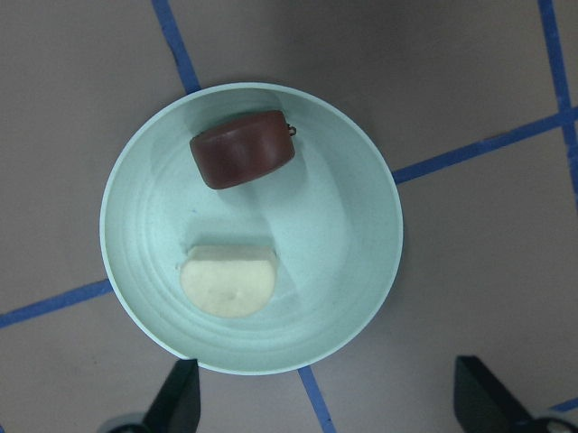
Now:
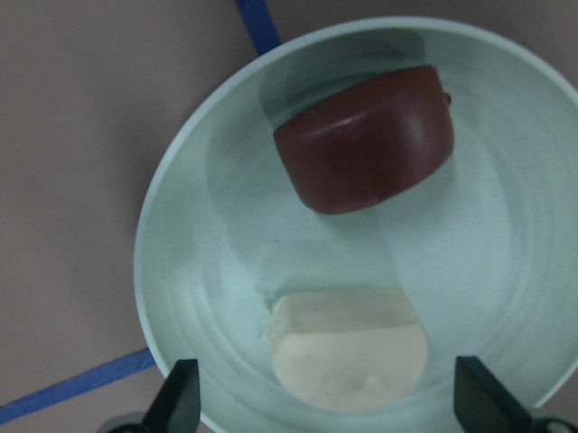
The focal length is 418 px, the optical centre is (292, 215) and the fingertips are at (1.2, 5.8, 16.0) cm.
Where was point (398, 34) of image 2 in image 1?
[262, 92]
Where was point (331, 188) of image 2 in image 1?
[217, 171]
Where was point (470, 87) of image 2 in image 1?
[310, 124]
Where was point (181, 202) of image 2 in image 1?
[133, 180]
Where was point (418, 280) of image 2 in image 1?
[285, 244]
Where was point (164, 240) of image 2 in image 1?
[121, 202]
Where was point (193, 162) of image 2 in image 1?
[142, 155]
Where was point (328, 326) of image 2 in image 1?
[214, 258]
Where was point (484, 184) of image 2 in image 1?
[326, 185]
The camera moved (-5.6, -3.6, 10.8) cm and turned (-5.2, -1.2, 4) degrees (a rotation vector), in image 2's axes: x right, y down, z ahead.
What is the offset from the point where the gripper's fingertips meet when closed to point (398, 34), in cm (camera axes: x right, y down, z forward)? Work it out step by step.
Same point in image 1: (262, 92)
Lens distortion: small
Without the rotation = (262, 92) rotated by (5.2, 1.2, -4) degrees = (260, 52)
Disparity in x = 260 - 398 = -138 px
Pixels from centre = 260 - 292 = -32 px
Depth = (focal length * move right - pixels from centre * move ahead) / disparity = (418 * (-5.6) - (-32) * 10.8) / (-138) = (-2340.8 - (-345.6)) / (-138) = -1995.2 / (-138) = 14.5 cm
Right of the camera = (x - centre x) * depth / focal length = (398 - 292) * 14.5 / 418 = 3.7 cm
Down from the camera = (y - centre y) * depth / focal length = (34 - 215) * 14.5 / 418 = -6.3 cm
From the fingertips = (right, down, depth) - fingertips = (3.7, -6.3, 14.5) - (1.2, 5.8, 16.0) = (2.5, -12.1, -1.5) cm
If I closed now, would that point be between the fingertips? no
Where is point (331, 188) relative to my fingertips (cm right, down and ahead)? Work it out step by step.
Same point in image 1: (217, 171)
Lens distortion: small
Without the rotation = (217, 171) rotated by (5.2, 1.2, -4) degrees = (221, 138)
Disparity in x = 221 - 331 = -110 px
Pixels from centre = 221 - 292 = -71 px
Depth = (focal length * move right - pixels from centre * move ahead) / disparity = (418 * (-5.6) - (-71) * 10.8) / (-110) = (-2340.8 - (-766.8)) / (-110) = -1574 / (-110) = 14.3 cm
Right of the camera = (x - centre x) * depth / focal length = (331 - 292) * 14.3 / 418 = 1.3 cm
Down from the camera = (y - centre y) * depth / focal length = (188 - 215) * 14.3 / 418 = -0.9 cm
From the fingertips = (right, down, depth) - fingertips = (1.3, -0.9, 14.3) - (1.2, 5.8, 16.0) = (0.1, -6.7, -1.7) cm
If I closed now, would that point be between the fingertips? no
